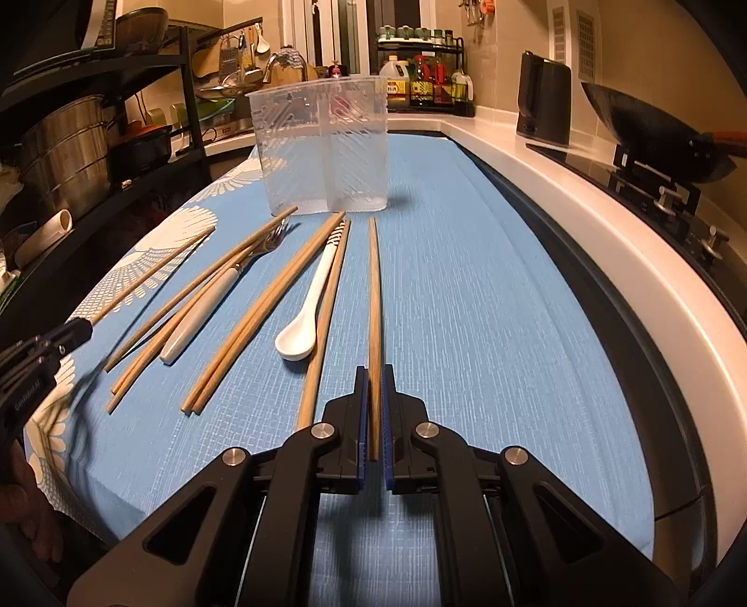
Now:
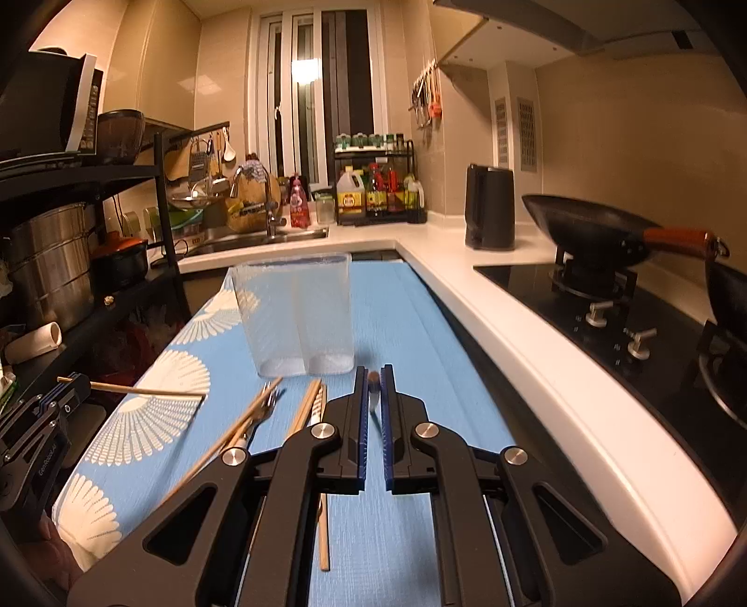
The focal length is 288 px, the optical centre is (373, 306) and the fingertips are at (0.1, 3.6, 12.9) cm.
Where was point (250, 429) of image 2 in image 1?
[248, 259]
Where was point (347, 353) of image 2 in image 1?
[380, 195]
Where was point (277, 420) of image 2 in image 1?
[282, 251]
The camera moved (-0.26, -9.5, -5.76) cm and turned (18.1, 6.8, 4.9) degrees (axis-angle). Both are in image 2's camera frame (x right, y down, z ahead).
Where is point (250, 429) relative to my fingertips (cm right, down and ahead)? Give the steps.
In image 1: (248, 259)
Lens distortion: too large to triangulate
Depth ~ 28.2 cm
Right of the camera ~ -13.9 cm
Down from the camera ~ 13.9 cm
Offset = (right, down, depth) - fingertips = (-13.9, 13.9, 28.2) - (0.1, 3.6, 12.9) = (-14.0, 10.3, 15.3) cm
If I closed now, would that point be between the fingertips? no
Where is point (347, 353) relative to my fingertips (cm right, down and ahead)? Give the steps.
In image 1: (380, 195)
Lens distortion: too large to triangulate
Depth ~ 38.2 cm
Right of the camera ~ -3.4 cm
Down from the camera ~ 6.4 cm
Offset = (right, down, depth) - fingertips = (-3.4, 6.4, 38.2) - (0.1, 3.6, 12.9) = (-3.5, 2.8, 25.3) cm
If I closed now, would that point be between the fingertips? no
